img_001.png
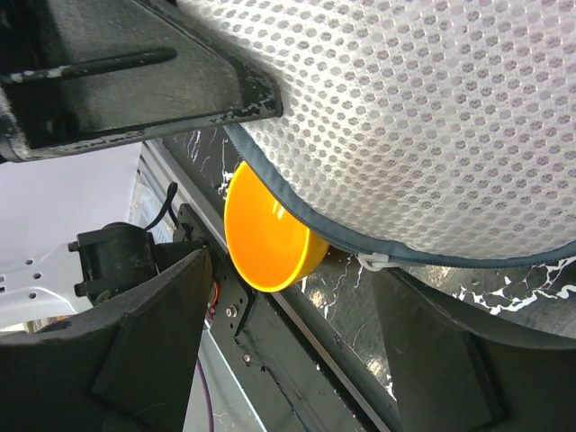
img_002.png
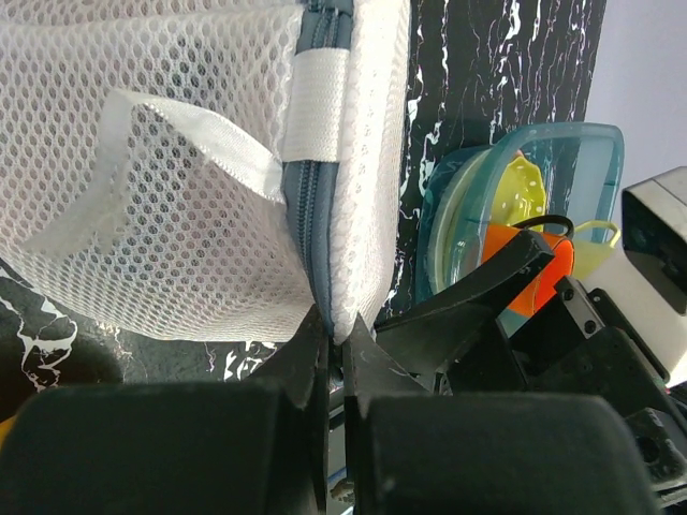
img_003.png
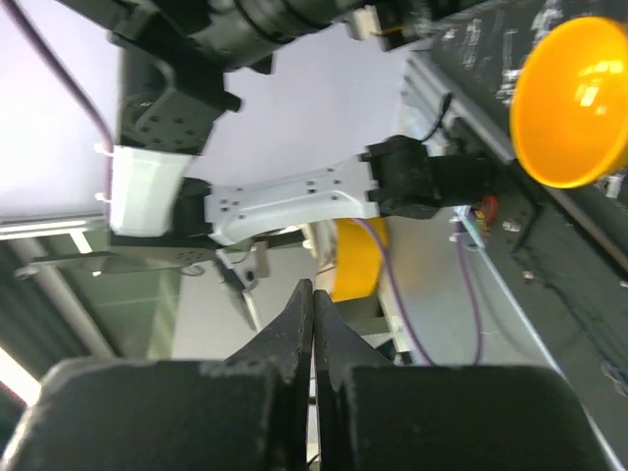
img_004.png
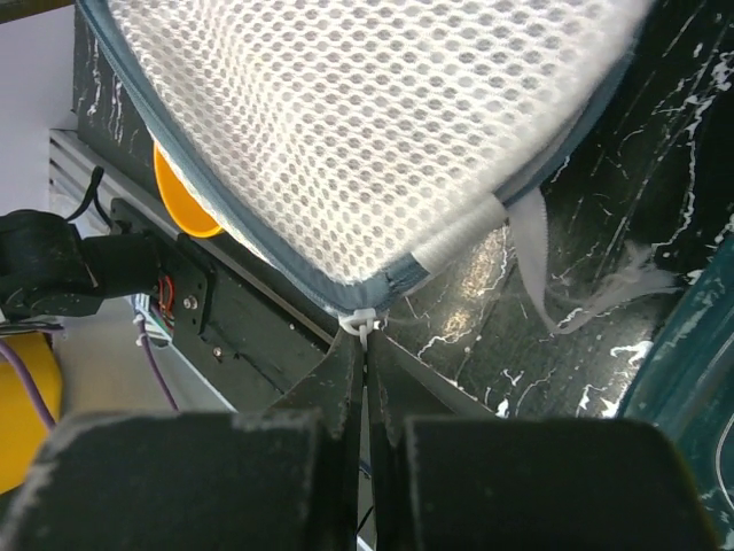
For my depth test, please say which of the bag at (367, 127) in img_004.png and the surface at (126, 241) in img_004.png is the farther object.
The surface at (126, 241) in img_004.png.
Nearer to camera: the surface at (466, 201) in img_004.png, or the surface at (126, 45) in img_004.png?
The surface at (466, 201) in img_004.png.
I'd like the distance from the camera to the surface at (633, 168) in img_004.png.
Roughly 20.5 cm.
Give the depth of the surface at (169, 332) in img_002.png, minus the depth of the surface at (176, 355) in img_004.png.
-33.1 cm.
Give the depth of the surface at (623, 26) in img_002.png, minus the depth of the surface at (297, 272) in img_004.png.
48.6 cm.
